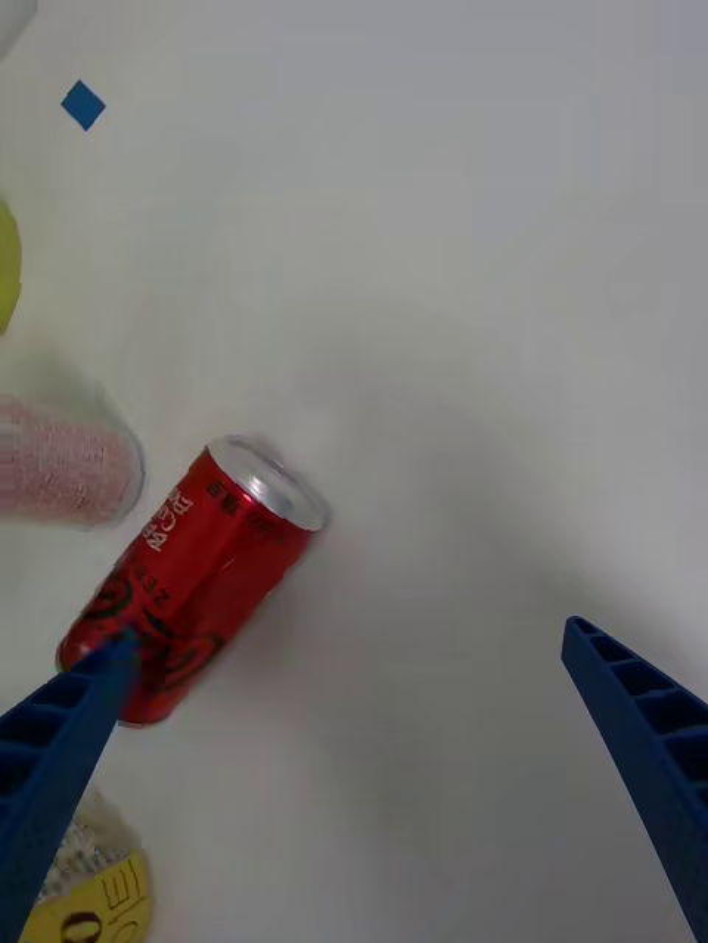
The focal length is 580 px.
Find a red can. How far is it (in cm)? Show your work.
Location: (236, 522)
Edge pixels: (137, 536), (242, 623)
Span in the image = sqrt((242 - 137)^2 + (623 - 536)^2) = 136 px
Real span ≈ 4.9 cm
Depth = focal length * real span / span in the image = 580 * 4.9 / 136 = 20.9 cm
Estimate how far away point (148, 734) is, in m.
0.250
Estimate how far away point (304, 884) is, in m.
0.213
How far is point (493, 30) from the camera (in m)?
0.241
